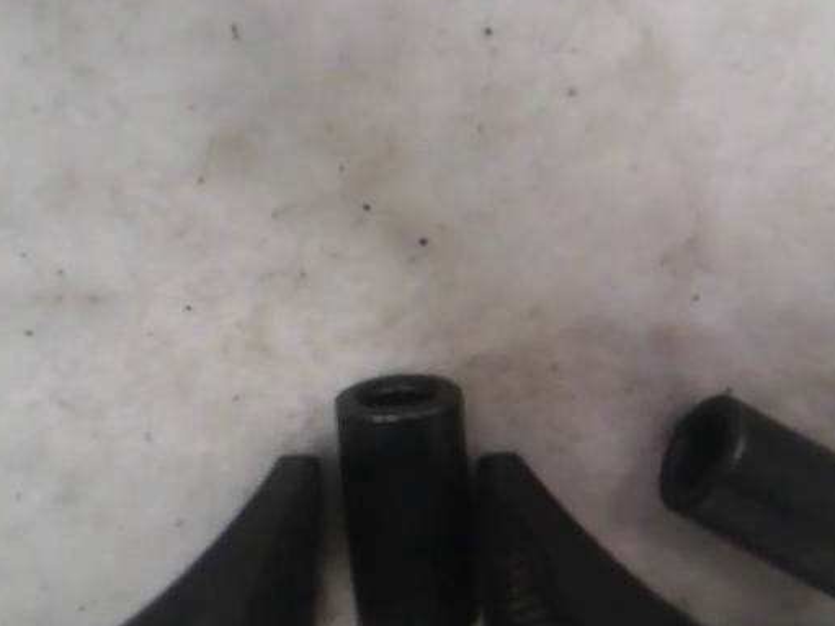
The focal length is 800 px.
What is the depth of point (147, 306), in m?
0.12
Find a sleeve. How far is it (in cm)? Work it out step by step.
Pixel: (402, 540)
Opposite edges: (345, 518), (472, 505)
Apparent size = √((472 - 345)² + (518 - 505)²) = 128 px
Actual size ≈ 1.7 cm
Distance from the camera = focal length · actual size / apparent size = 800 · 1.7 / 128 = 10.6 cm
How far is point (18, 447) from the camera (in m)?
0.12
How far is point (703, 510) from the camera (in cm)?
10.5
